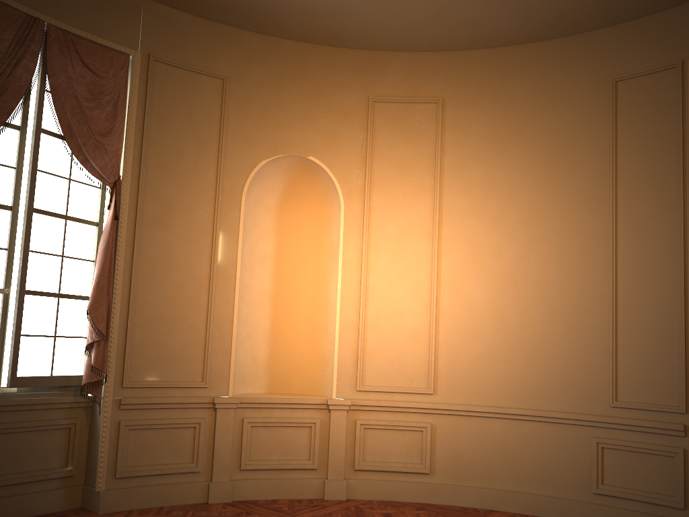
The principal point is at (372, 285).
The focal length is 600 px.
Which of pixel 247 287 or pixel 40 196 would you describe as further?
pixel 247 287

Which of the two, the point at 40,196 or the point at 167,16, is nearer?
the point at 40,196

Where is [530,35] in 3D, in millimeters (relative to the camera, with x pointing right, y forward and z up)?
(1449, 5454, 2291)

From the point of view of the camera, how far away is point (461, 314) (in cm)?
550

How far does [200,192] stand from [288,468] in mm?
2573

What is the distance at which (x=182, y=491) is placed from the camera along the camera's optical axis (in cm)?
499

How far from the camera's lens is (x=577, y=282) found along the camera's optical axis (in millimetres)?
5159

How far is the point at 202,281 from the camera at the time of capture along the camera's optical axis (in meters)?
5.22

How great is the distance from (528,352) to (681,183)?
185cm

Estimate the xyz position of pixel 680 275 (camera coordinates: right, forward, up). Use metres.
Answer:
(2.41, 4.66, 0.08)

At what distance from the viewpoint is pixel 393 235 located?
5.66 m

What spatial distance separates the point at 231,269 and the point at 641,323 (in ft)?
11.5

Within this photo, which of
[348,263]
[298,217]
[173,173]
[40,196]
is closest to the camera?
[40,196]

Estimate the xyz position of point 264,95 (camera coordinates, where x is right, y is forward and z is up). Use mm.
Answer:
(-1009, 5578, 1777)

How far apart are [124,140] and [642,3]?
4.43m

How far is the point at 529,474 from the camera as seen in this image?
517cm

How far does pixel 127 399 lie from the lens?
4.79m

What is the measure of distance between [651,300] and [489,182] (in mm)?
1757

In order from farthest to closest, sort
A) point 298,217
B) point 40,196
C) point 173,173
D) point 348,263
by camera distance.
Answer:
point 298,217
point 348,263
point 173,173
point 40,196

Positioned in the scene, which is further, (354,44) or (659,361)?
(354,44)

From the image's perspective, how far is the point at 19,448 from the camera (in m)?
4.47

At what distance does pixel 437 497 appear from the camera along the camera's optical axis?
5.34 metres

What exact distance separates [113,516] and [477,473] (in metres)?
3.02
